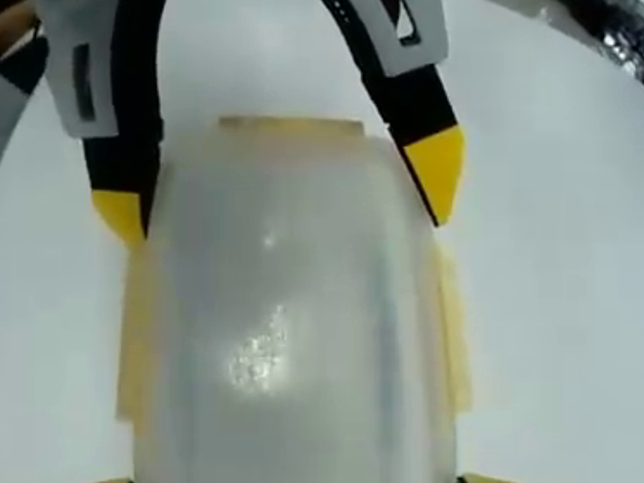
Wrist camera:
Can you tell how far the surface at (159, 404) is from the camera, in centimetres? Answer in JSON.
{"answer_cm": 12.2}
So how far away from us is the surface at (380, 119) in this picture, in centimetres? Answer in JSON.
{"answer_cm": 26.4}
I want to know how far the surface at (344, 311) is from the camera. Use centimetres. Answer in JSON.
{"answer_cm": 15.0}
